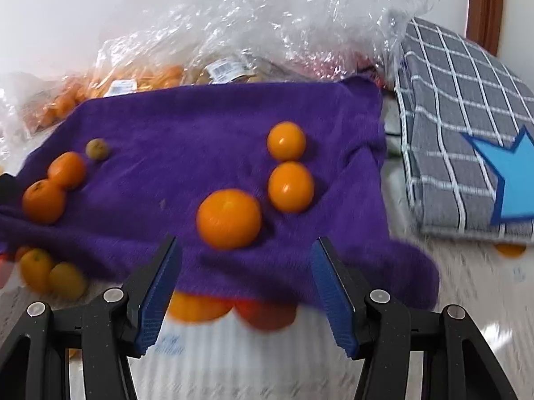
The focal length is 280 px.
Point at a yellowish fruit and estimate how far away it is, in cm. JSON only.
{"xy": [68, 282], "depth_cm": 14.5}
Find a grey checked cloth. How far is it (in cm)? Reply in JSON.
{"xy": [455, 90], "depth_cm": 23.0}
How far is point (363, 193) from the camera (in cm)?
16.3
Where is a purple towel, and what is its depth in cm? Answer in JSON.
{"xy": [179, 145], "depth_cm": 26.7}
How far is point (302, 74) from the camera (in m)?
0.309
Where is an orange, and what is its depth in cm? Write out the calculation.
Location: (229, 215)
Edge pixels: (196, 219), (260, 219)
Span in pixels = 260 - 196 = 64 px
True span ~ 4.0 cm
Distance = focal length * true span / span in pixels = 280 * 4.0 / 64 = 17.5 cm
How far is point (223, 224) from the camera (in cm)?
16.0
